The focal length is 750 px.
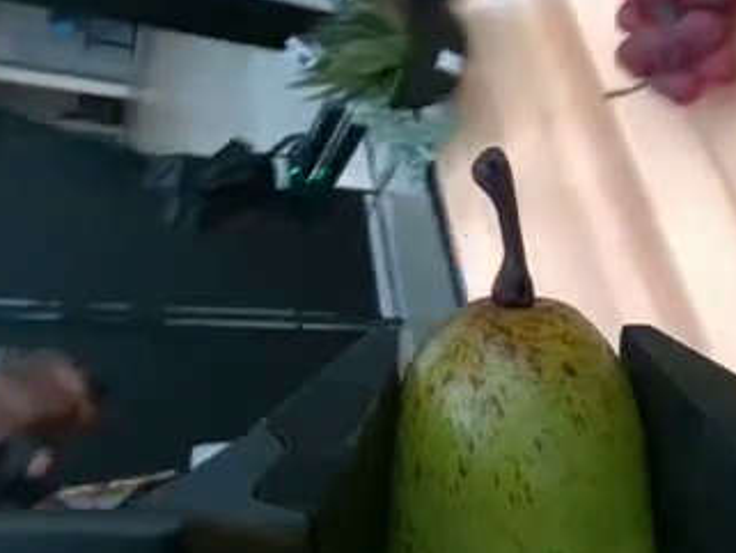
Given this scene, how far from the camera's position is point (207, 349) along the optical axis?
224.8cm

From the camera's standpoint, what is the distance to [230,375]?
2245mm

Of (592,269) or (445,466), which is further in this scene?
(592,269)

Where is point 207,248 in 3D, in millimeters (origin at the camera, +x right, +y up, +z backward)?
(-498, 91, -2387)

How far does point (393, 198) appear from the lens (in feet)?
8.61

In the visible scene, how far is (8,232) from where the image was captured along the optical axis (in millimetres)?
2151

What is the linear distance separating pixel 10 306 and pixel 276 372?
74.9 cm

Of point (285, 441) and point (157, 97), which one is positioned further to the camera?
point (157, 97)

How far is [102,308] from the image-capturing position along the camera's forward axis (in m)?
2.17

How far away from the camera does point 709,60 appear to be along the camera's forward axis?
0.30m

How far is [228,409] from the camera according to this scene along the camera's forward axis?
2.20 metres

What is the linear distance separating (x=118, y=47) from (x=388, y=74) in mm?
4947

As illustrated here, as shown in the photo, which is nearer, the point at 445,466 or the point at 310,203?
the point at 445,466

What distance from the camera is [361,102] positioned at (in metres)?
0.55

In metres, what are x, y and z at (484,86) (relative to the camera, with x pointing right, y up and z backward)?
(0.085, 0.138, -0.522)

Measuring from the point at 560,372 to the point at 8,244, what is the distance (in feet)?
7.51
